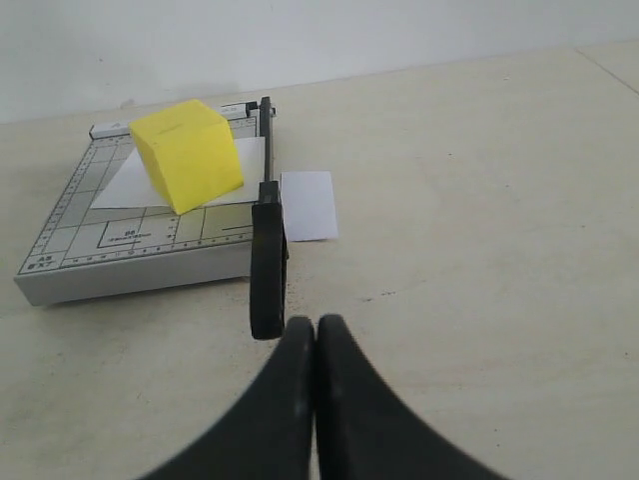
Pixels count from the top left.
Can you estimate how far point (219, 70) is from point (64, 419) (mm)? -> 459 millimetres.
Give me the range from the camera to point (518, 132). Use mm. -> 497 millimetres.
Give me the depth of point (457, 312). Use mm. -> 330 millimetres.
Work out how far point (91, 343) is from the camera's viewpoint. Use mm. -> 348 millimetres.
For this image, determine the depth of point (64, 419). Use mm. -> 304 millimetres.
How far would I have to move to get from point (518, 132) to point (538, 49) in a straight line (mm)? -> 216 millimetres.
which is deeper point (219, 70) or point (208, 225) -> Point (219, 70).
If I'm looking through this camera, how far away is point (538, 49) (mm)? -> 645 millimetres.
